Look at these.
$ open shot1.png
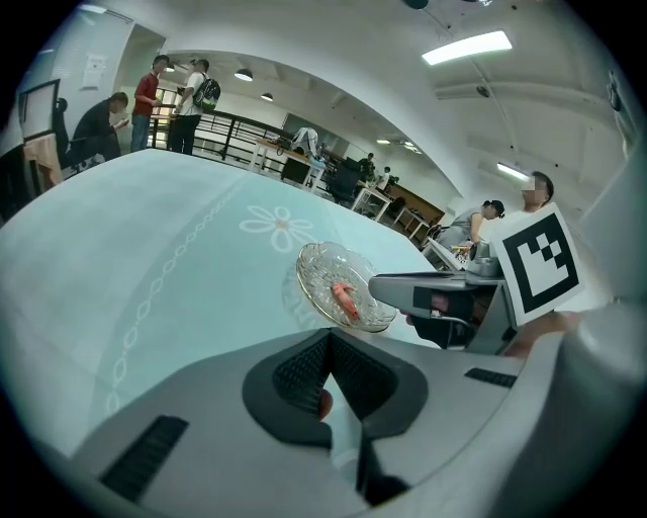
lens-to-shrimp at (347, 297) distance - 19.7 cm
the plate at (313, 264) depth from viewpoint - 21.0 cm
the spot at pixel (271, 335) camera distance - 12.8 cm
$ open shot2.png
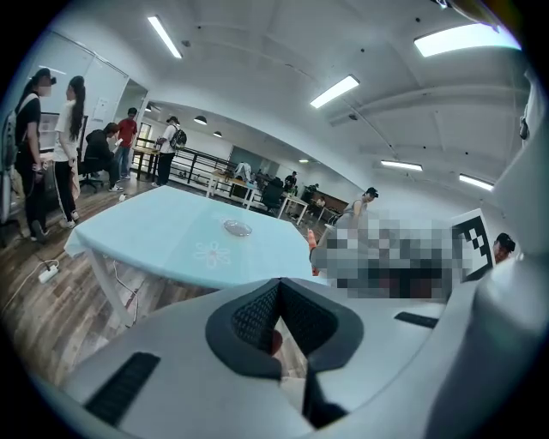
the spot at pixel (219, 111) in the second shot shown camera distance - 247.0 cm
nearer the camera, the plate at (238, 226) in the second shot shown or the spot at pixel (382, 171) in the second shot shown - the plate at (238, 226) in the second shot shown
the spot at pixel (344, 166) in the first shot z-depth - 252.3 cm
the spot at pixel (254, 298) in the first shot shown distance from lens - 14.9 cm
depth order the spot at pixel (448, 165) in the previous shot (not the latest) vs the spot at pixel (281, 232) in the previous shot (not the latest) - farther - the spot at pixel (448, 165) in the previous shot (not the latest)
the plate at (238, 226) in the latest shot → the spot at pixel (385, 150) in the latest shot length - 469.8 cm
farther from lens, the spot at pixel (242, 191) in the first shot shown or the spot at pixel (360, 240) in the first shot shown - the spot at pixel (360, 240) in the first shot shown
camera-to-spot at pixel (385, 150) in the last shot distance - 298.3 cm
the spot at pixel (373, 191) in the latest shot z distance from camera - 175.6 cm
